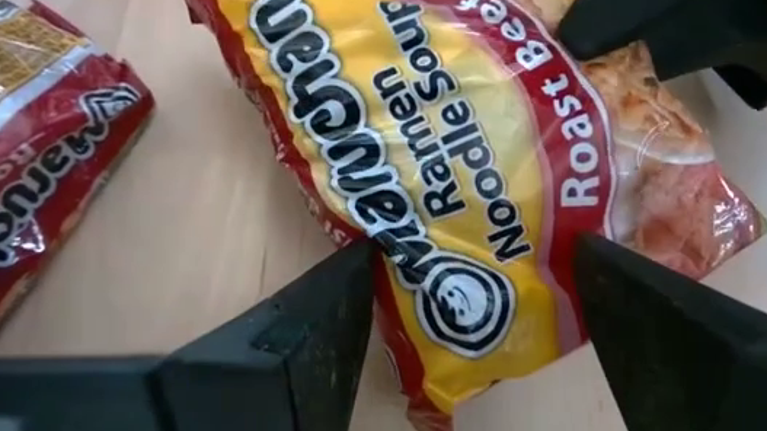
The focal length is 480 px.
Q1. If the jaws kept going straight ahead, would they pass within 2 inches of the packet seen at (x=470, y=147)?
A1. yes

